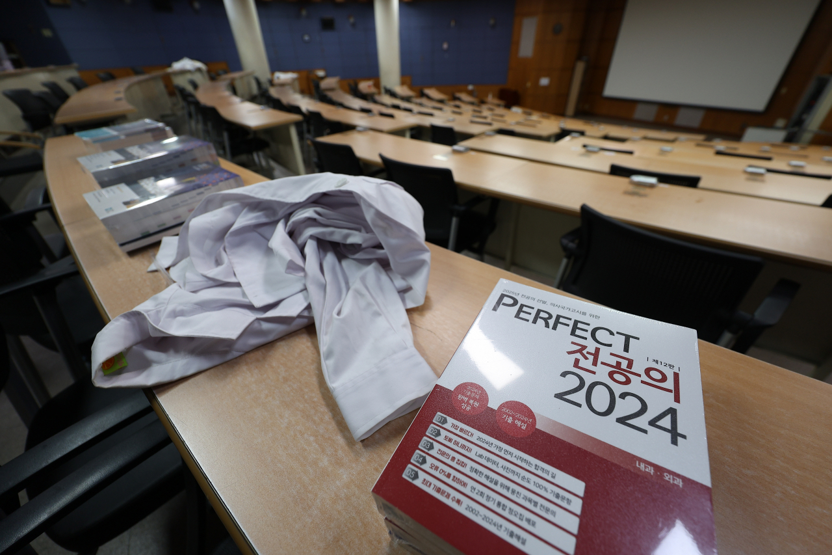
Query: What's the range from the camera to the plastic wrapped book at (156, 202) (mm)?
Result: The plastic wrapped book at (156, 202) sits about 686 mm away.
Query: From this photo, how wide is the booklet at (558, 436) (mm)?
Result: The booklet at (558, 436): about 211 mm.
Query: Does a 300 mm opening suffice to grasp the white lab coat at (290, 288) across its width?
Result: no
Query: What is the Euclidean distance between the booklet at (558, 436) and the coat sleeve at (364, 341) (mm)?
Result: Best guess: 237 mm.
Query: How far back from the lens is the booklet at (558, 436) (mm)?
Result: 304 mm.
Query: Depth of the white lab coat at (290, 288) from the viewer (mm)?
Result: Roughly 524 mm from the viewpoint.
